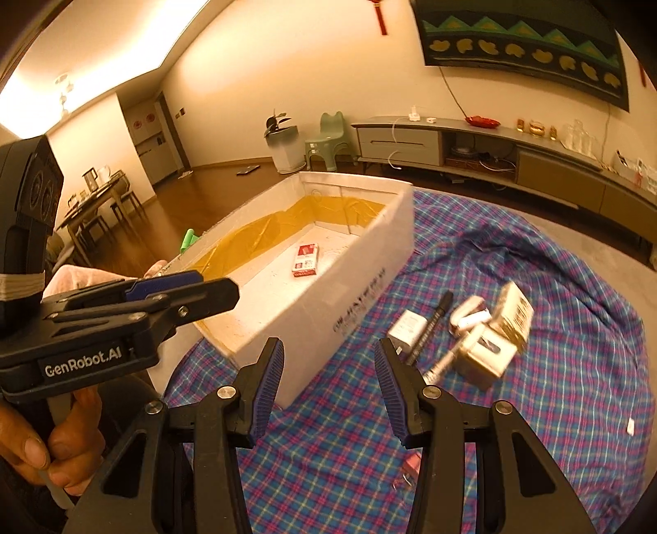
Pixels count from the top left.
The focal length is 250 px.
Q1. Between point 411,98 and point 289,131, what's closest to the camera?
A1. Point 411,98

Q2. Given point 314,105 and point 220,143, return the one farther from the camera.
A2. Point 220,143

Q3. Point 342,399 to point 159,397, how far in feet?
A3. 0.9 ft

